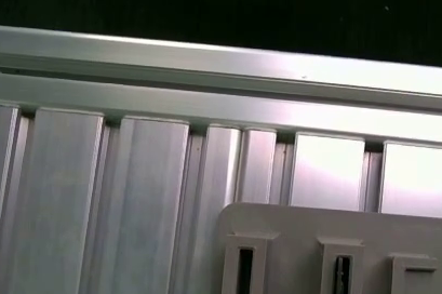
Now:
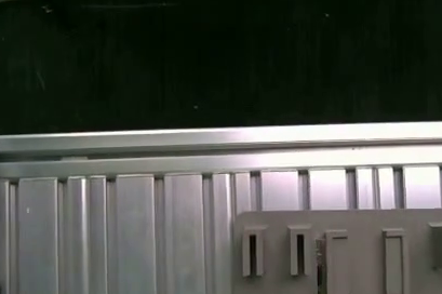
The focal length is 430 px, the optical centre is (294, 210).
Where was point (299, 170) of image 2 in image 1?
[368, 141]
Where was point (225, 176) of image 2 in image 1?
[230, 134]
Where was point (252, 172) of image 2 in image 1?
[281, 133]
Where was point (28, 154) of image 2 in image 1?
out of view
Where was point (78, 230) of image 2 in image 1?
out of view
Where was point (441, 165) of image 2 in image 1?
out of view
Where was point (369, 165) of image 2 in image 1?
out of view
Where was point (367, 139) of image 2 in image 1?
out of view
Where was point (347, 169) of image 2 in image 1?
out of view
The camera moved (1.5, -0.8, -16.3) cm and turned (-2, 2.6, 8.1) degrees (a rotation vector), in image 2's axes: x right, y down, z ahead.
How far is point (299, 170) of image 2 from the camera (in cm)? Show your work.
In image 1: (368, 141)
Lens distortion: small
Corrected for the turn = (368, 141) rotated by (2, -2.6, -8.1) degrees = (337, 118)
Parallax in y = 118 - 170 = -52 px
Pixels from centre = 118 - 210 = -92 px
Depth = (focal length × move down - pixels from centre × move ahead) / parallax = (430 × (-0.8) - (-92) × (-16.3)) / (-52) = (-344 - 1499.6) / (-52) = -1843.6 / (-52) = 35.5 cm
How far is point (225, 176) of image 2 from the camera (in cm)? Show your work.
In image 1: (230, 134)
Lens distortion: small
Corrected for the turn = (230, 134) rotated by (2, -2.6, -8.1) degrees = (198, 129)
Parallax in y = 129 - 176 = -47 px
Pixels from centre = 129 - 210 = -81 px
Depth = (focal length × move down - pixels from centre × move ahead) / parallax = (430 × (-0.8) - (-81) × (-16.3)) / (-47) = (-344 - 1320.3) / (-47) = -1664.3 / (-47) = 35.4 cm
